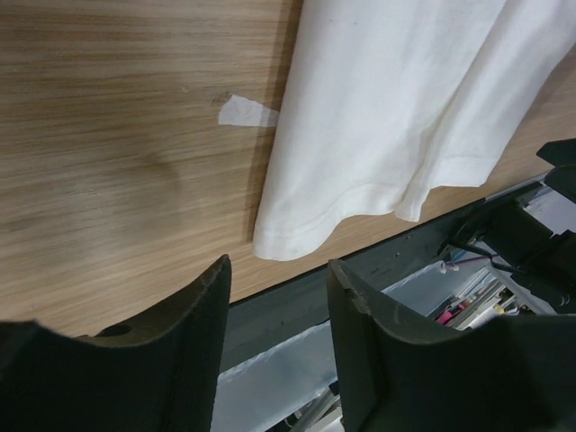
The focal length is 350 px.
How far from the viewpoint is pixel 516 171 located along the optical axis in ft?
1.32

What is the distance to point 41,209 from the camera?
0.377ft

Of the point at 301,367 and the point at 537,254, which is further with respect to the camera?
the point at 301,367

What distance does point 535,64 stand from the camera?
234 millimetres

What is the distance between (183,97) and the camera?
116 mm

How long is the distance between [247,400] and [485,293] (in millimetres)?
1099

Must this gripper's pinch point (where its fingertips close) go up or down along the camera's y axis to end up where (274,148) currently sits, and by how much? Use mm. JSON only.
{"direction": "up", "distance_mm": 48}

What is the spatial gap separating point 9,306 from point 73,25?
0.361ft

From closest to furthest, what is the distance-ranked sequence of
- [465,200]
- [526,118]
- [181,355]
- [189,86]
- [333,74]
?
[181,355] → [189,86] → [333,74] → [526,118] → [465,200]

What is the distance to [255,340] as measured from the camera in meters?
0.30

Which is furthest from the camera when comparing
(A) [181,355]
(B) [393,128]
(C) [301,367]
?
(C) [301,367]

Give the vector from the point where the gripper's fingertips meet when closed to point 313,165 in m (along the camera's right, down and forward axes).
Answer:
(0.015, -0.043, 0.017)

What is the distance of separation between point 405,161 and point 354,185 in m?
0.04

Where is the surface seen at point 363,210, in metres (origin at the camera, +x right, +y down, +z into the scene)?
(0.047, -0.005, 0.226)

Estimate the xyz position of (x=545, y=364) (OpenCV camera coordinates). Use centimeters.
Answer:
(2.4, 1.4, 3.2)

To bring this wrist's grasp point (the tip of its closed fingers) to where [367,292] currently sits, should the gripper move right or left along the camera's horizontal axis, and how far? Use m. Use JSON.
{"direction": "right", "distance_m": 0.026}

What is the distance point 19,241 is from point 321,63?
0.406ft

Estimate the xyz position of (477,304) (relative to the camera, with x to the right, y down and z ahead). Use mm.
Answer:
(692, 318, 1286)

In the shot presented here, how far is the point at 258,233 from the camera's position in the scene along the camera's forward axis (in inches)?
7.13

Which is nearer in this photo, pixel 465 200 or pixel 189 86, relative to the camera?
pixel 189 86

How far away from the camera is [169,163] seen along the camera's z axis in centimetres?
13.1

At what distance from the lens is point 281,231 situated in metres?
0.18

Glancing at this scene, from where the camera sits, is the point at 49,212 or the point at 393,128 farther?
the point at 393,128

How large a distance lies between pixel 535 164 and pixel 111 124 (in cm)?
47.9

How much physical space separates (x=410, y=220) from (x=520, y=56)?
4.70 inches

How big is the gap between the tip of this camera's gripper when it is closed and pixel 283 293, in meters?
0.13

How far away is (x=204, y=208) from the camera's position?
0.16 metres
